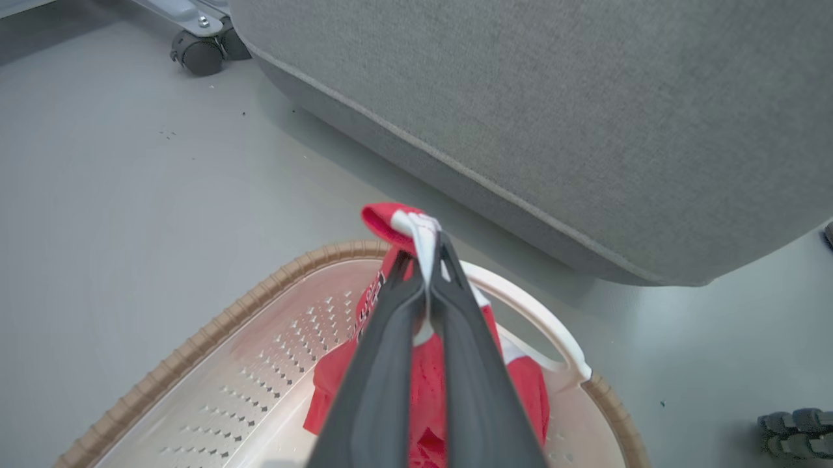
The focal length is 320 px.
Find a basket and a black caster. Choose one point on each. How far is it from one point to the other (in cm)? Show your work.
Basket: at (212, 413), depth ≈ 17.8 cm
Black caster: at (195, 51), depth ≈ 41.6 cm
Offset across the image ≈ 38.8 cm
Depth offset = 41.6 − 17.8 = 23.8 cm
Total distance = √(offset across the image² + depth offset²) = √(38.8² + 23.8²) = 45.5 cm
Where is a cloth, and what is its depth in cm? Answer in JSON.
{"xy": [528, 368], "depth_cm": 19.2}
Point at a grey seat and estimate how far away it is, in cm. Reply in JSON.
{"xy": [617, 122], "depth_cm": 19.9}
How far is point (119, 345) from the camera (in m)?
0.26
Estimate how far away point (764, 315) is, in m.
0.44
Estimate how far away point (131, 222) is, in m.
0.32
